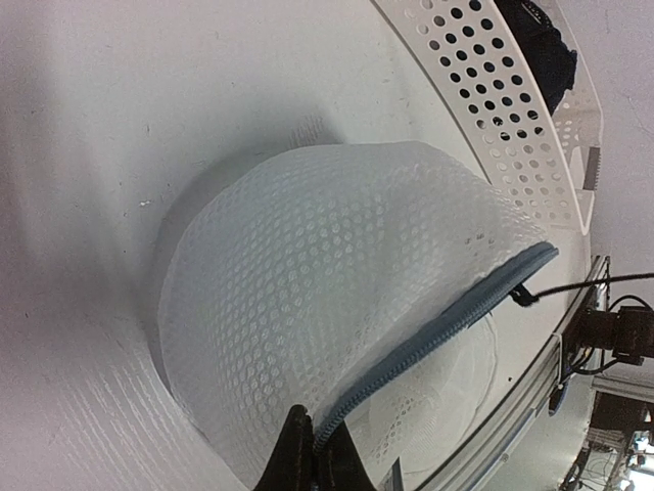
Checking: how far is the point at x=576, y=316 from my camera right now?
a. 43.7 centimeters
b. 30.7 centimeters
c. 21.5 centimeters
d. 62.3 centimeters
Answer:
a
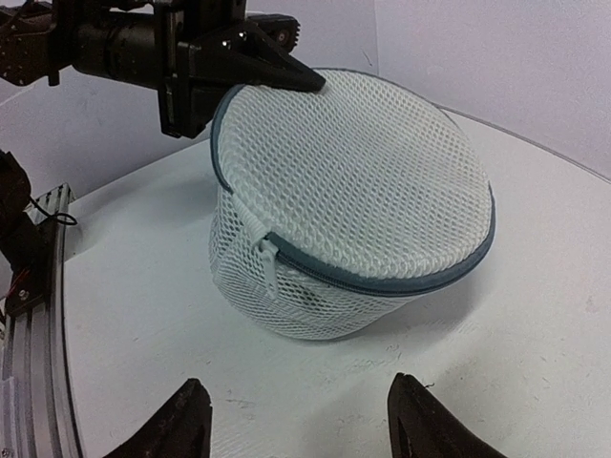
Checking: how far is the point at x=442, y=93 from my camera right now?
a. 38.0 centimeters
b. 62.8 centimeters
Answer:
b
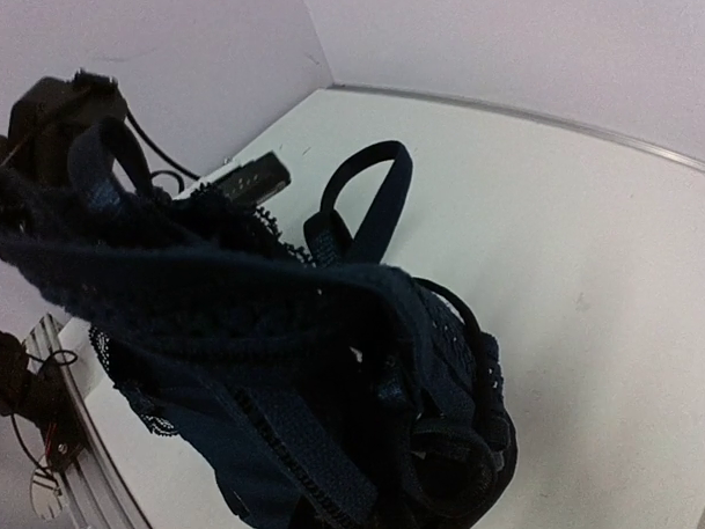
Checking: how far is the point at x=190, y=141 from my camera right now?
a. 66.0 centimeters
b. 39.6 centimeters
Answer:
a
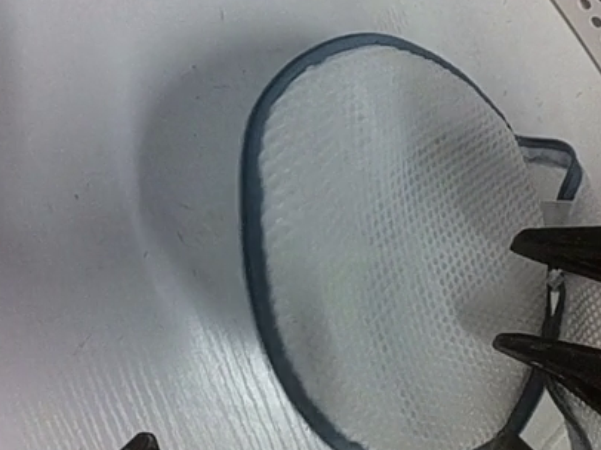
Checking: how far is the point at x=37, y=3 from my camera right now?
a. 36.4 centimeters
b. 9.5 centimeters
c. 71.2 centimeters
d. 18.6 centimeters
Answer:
d
